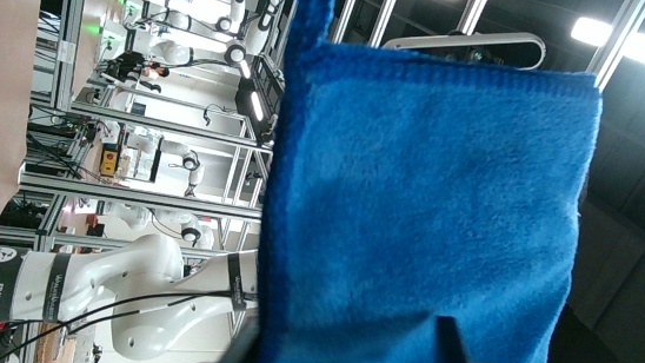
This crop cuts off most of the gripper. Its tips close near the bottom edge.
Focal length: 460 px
Quick one: lateral offset from the jaws to the towel near (x=427, y=175)? 25 millimeters to the right.
up or down, gripper frame, gripper line to the towel near (x=427, y=175), how far 67 millimeters up.
Work out how far the towel near (x=427, y=175) is from the camera's viewpoint. 141 millimeters.
